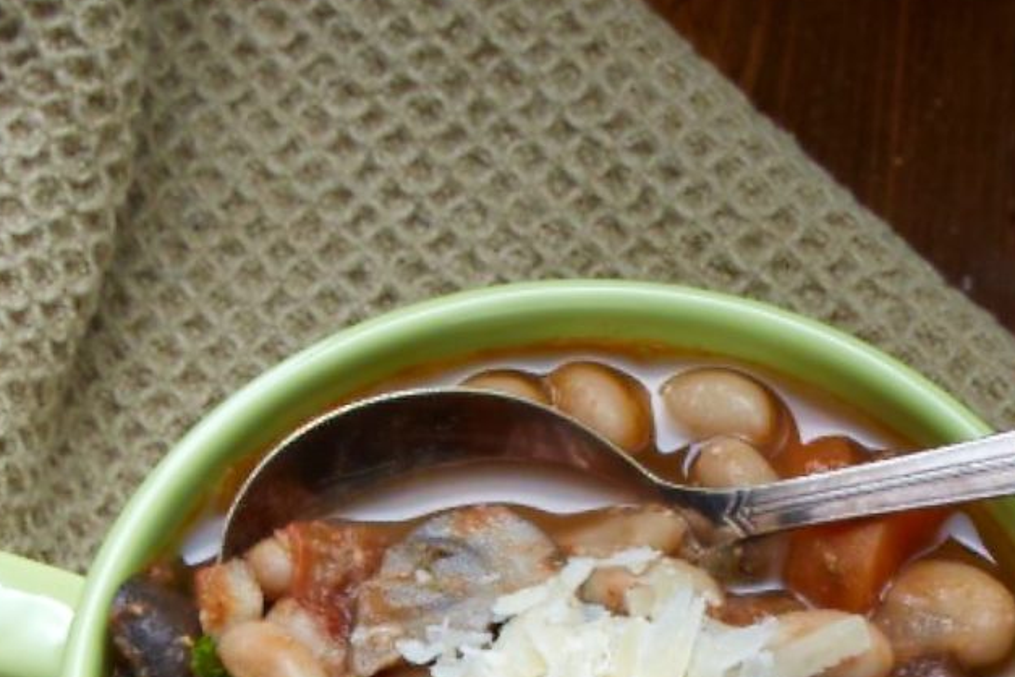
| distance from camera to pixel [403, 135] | 21.7in |
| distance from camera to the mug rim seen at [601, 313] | 18.4in |
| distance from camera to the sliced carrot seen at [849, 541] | 18.0in |
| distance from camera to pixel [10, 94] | 21.2in |
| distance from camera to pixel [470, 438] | 18.4in |
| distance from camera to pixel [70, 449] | 21.2in |
